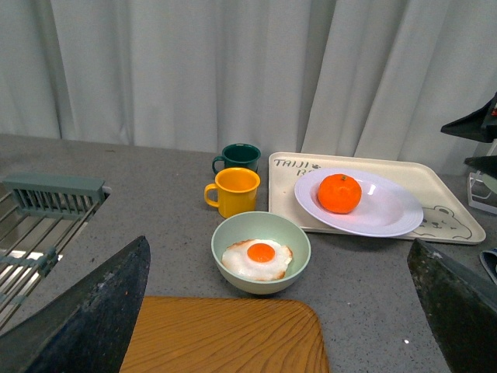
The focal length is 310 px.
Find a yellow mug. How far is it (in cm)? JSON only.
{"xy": [232, 192], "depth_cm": 50.5}
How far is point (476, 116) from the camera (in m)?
0.414
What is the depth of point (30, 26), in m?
0.644
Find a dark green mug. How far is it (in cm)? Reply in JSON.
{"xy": [238, 158], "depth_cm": 63.9}
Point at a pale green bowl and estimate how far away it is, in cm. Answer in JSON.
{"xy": [261, 287], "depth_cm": 37.5}
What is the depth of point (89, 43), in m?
0.638
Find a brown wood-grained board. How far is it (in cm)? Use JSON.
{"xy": [224, 339], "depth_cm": 34.8}
